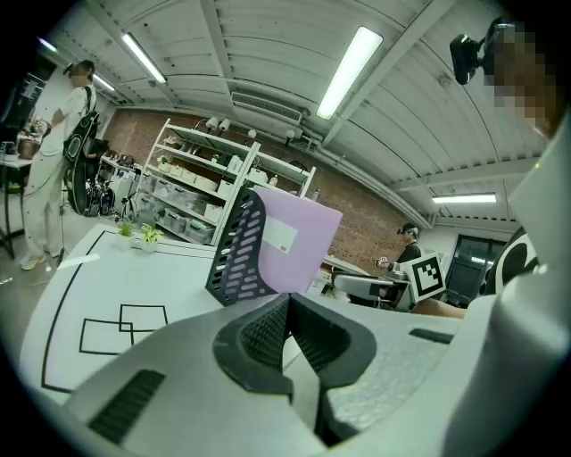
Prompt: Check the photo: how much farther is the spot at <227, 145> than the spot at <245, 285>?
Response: 1.69 m

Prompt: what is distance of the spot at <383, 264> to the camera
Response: 1.92 m

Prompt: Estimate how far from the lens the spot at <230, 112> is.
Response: 2.40 m

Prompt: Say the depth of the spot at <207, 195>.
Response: 2.24 m

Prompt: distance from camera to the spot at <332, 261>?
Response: 2.22 m

